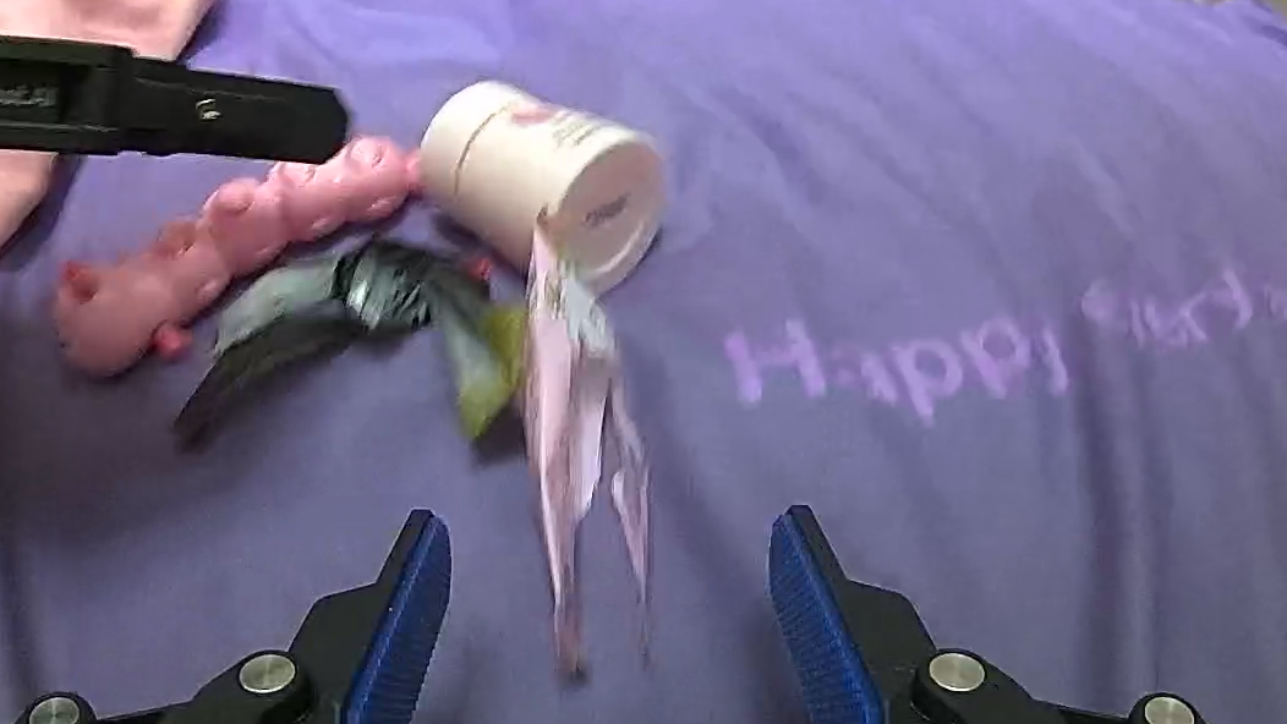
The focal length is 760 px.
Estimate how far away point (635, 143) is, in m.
0.213
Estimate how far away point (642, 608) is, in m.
0.152
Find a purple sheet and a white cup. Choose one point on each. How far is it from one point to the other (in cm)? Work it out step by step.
Purple sheet: at (1120, 347), depth ≈ 19.7 cm
White cup: at (508, 159), depth ≈ 21.7 cm
Difference in the image plane ≈ 19.7 cm
Depth difference = 21.7 − 19.7 = 2.0 cm
Total distance = √(difference in the image plane² + depth difference²) = √(19.7² + 2.0²) = 19.8 cm
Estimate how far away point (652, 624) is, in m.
0.149
